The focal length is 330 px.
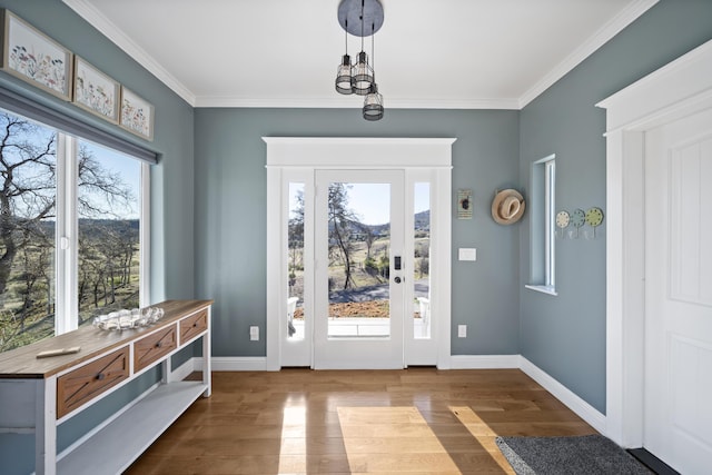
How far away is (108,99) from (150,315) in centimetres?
139

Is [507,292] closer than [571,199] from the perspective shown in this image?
No

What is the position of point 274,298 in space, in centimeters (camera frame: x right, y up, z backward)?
(-78, -59, -321)

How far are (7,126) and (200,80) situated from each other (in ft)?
5.03

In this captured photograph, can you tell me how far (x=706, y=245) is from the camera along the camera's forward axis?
5.54 feet

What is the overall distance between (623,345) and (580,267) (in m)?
0.60

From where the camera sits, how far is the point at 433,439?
84.5 inches

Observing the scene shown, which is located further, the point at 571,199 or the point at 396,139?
the point at 396,139

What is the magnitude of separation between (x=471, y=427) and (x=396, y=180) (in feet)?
7.00

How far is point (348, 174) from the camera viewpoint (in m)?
3.26

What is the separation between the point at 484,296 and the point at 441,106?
1904 mm

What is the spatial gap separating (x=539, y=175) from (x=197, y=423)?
3.44m

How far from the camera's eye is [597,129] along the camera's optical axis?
225 centimetres

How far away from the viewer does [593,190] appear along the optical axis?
2293mm

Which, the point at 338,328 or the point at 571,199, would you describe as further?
the point at 338,328

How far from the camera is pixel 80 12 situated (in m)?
1.93

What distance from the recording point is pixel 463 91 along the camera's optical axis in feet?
10.1

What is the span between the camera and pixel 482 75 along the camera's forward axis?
2.78m

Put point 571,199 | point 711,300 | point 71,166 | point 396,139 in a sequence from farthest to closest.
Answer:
point 396,139
point 571,199
point 71,166
point 711,300

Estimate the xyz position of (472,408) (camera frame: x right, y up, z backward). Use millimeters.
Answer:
(876, -1291, -2523)

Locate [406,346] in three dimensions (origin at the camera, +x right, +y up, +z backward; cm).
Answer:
(50, -107, -329)

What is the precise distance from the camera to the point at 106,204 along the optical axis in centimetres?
228

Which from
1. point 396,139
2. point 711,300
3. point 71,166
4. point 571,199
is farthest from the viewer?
point 396,139
